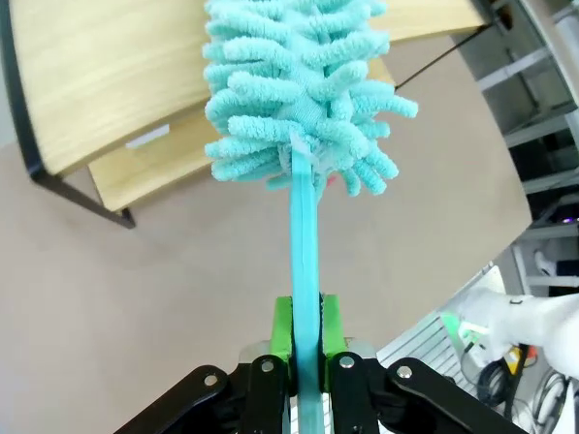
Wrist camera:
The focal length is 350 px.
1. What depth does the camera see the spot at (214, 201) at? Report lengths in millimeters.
528 mm
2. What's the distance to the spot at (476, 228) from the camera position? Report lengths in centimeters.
68.0 cm
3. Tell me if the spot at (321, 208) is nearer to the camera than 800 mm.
yes
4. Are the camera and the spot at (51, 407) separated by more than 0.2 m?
yes
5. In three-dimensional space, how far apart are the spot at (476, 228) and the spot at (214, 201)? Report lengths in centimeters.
53.7 cm
